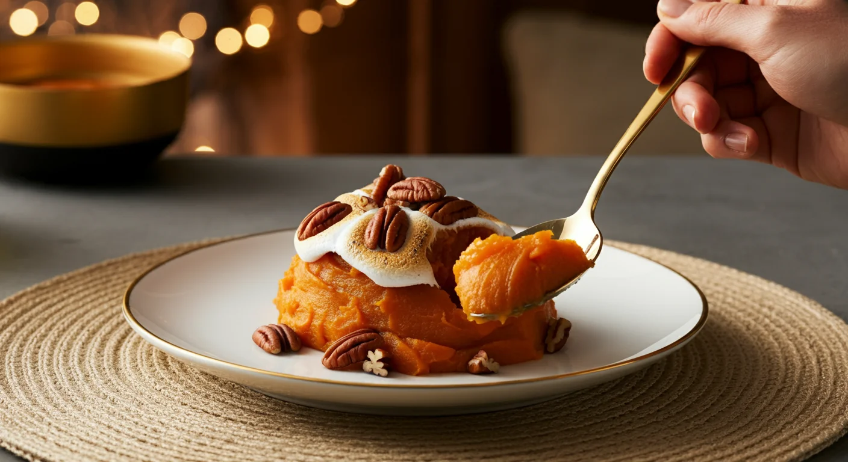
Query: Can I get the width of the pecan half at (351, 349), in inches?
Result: 0.5 in
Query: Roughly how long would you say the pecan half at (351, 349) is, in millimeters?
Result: 25 mm
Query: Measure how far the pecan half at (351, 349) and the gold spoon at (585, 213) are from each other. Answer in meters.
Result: 0.137 m
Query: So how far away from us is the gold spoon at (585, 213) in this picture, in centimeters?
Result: 63.2 cm
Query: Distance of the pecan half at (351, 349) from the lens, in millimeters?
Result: 557 mm
